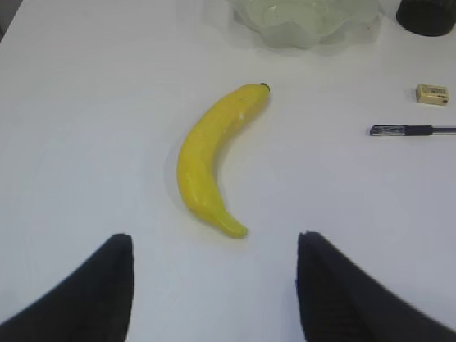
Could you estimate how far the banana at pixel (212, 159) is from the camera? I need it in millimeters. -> 400 millimeters
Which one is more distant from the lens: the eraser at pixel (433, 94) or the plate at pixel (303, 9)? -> the plate
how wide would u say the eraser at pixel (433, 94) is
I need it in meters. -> 0.024 meters
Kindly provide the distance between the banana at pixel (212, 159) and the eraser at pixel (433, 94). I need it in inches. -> 11.2 inches
